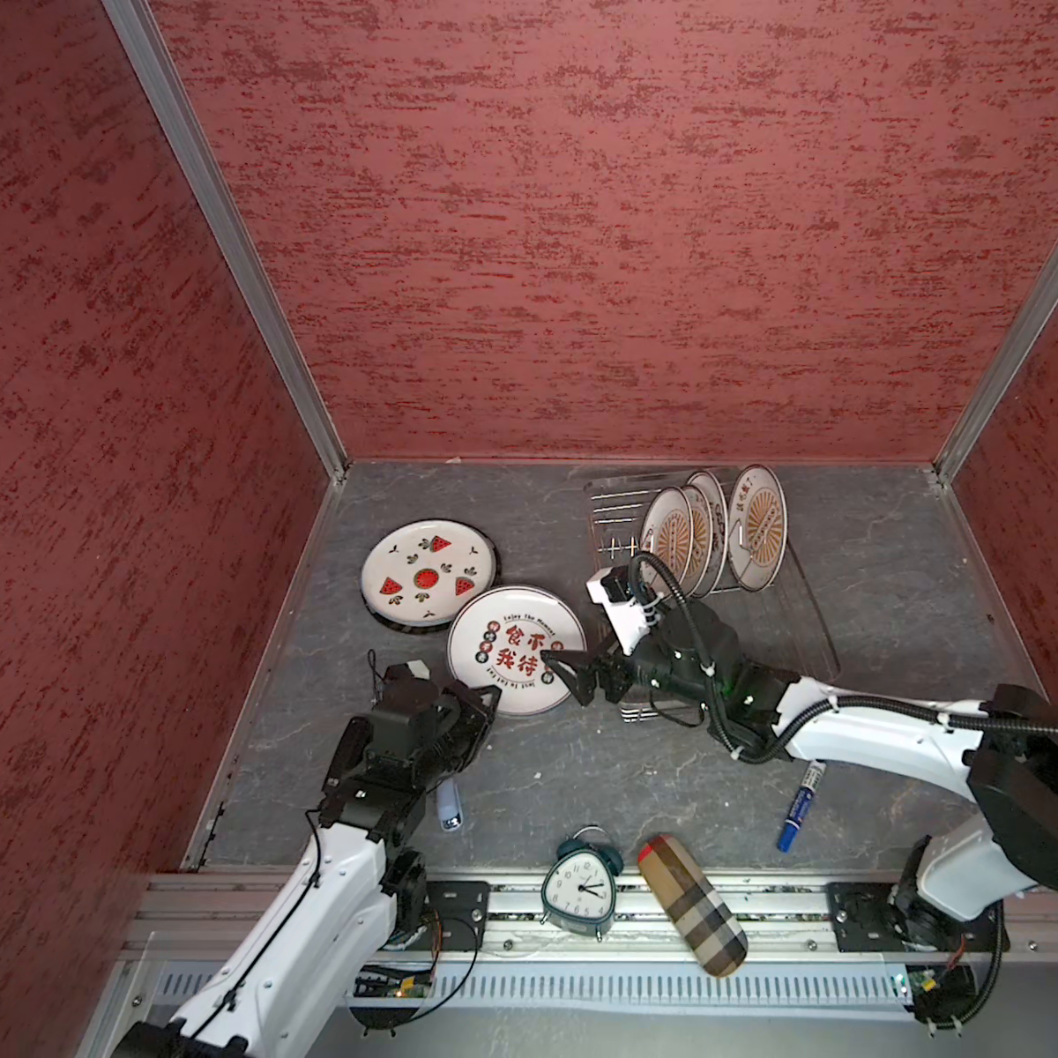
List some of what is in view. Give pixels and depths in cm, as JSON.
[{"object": "white plate red dots", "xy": [700, 480], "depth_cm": 101.5}, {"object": "black rectangular block", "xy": [338, 784], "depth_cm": 64.3}, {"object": "plaid cylindrical case", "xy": [721, 947], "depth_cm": 70.5}]
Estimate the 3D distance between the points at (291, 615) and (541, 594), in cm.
45.5
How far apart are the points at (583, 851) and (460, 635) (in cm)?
32.1
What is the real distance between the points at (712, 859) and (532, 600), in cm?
41.9
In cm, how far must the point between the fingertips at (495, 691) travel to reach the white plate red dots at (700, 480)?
44.7
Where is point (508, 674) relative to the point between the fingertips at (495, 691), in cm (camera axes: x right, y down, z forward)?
1.3, -1.9, 2.2
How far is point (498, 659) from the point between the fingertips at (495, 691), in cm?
4.5
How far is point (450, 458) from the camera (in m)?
1.27
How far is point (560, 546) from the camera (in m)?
1.12
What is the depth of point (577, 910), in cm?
72.1
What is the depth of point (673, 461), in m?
1.28
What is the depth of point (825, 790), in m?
0.86
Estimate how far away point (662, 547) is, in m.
1.03
